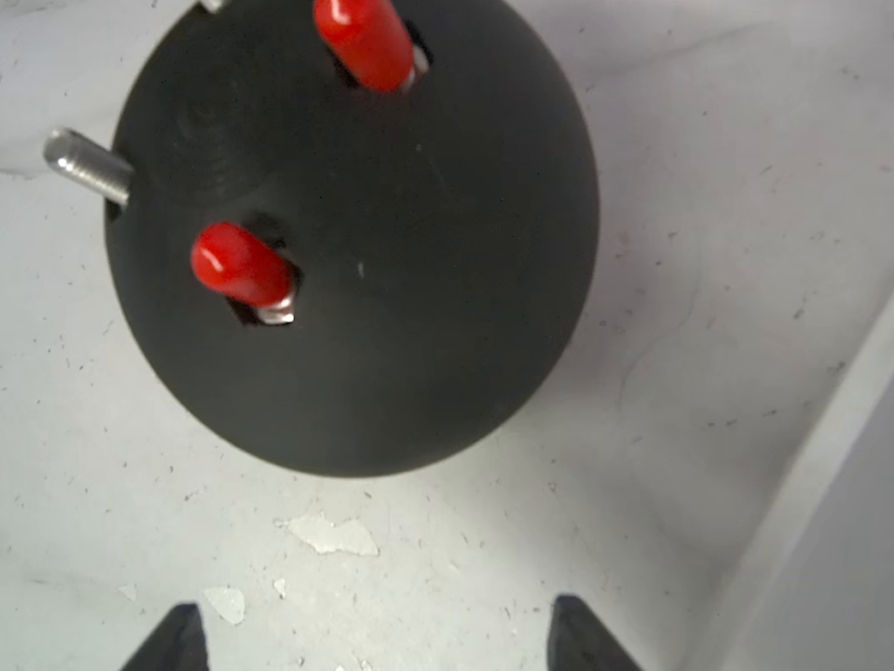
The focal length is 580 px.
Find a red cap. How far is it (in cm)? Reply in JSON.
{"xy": [359, 27], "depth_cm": 8.3}
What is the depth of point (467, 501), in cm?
18.4
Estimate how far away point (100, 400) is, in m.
0.253
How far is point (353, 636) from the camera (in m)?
0.189
